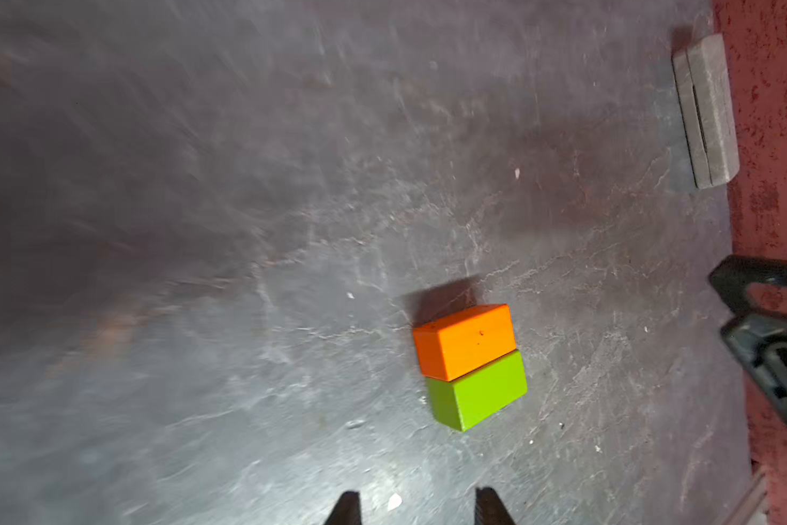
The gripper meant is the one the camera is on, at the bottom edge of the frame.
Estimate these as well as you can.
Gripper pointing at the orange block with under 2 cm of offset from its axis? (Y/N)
N

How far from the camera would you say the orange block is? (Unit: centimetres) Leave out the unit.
21.3

